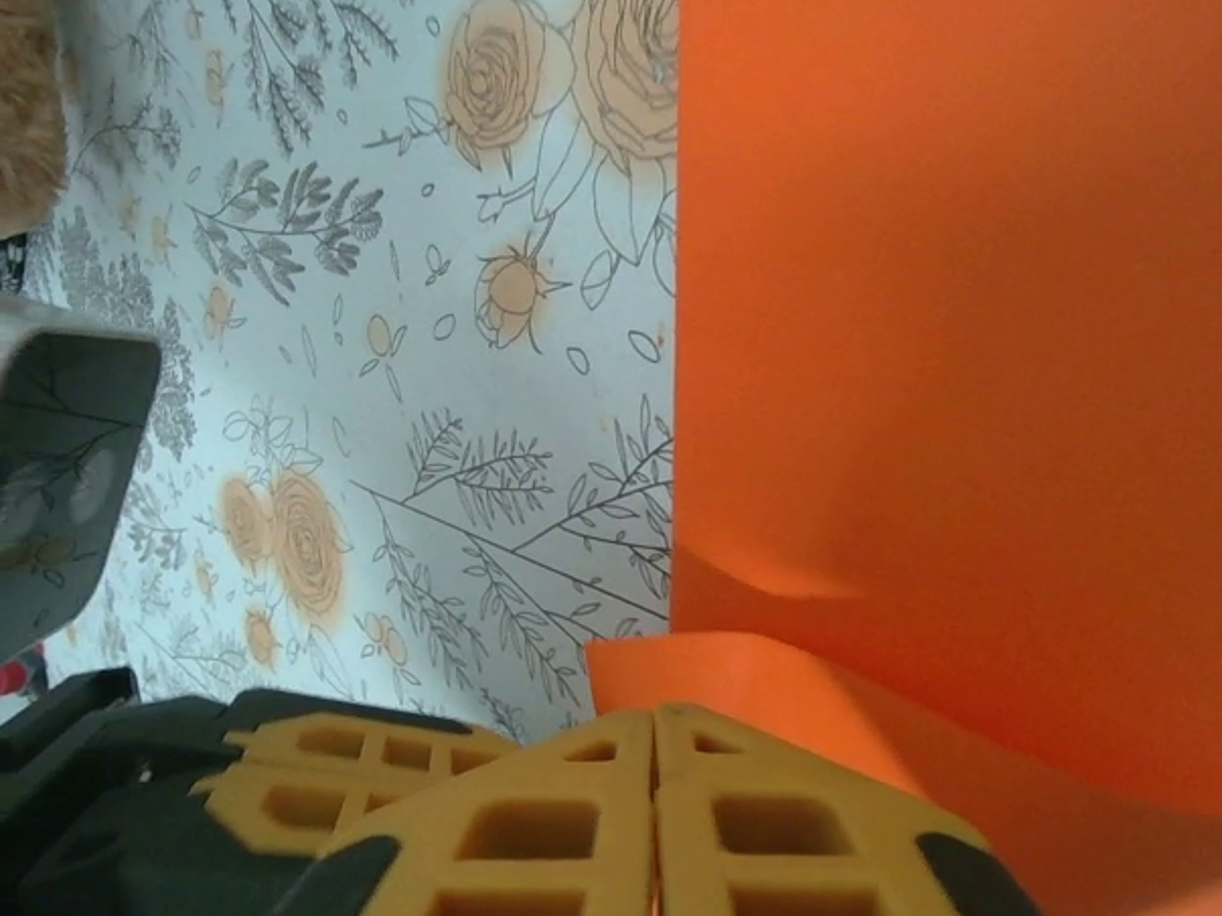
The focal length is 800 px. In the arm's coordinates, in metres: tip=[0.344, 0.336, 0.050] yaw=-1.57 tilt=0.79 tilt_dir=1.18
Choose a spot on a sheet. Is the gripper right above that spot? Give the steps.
Sheet: at (994, 276)
Where the gripper would land: (801, 662)
Gap right in the picture ≈ 0.023 m
Gap up in the picture ≈ 0.054 m
Picture right, in the arm's axes = (cos(yaw), sin(yaw)) = (cos(-1.57), sin(-1.57)) = (0.001, -1.000)
Picture up, in the arm's axes = (-sin(yaw), cos(yaw)) = (1.000, 0.001)
Move = gap right · picture right + gap up · picture up = 0.023 · (0.001, -1.000) + 0.054 · (1.000, 0.001) = (0.054, -0.023) m
New position = tip + move = (0.344, 0.336) + (0.054, -0.023) = (0.398, 0.313) m
Distance to move = √(0.054² + (-0.023)²) = 0.059 m
Lined up (within 0.02 m)? 0.059 ≥ 0.02, so no
